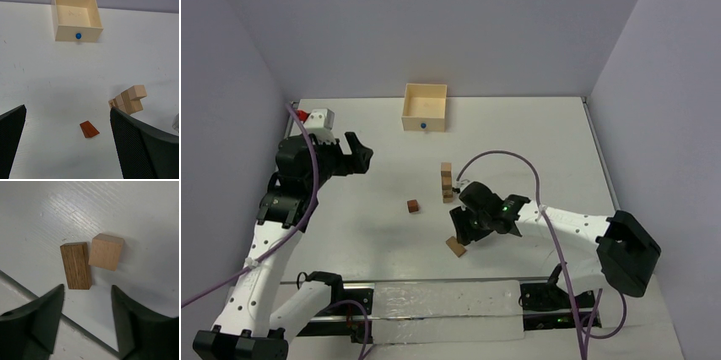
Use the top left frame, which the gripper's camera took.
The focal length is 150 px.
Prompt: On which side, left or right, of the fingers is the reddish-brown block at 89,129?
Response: For the reddish-brown block at 89,129, it's right.

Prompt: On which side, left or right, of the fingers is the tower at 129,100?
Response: For the tower at 129,100, it's right.

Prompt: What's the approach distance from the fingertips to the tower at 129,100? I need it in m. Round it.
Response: 0.14 m ahead.

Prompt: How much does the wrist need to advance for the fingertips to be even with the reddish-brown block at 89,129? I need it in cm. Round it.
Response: About 9 cm.

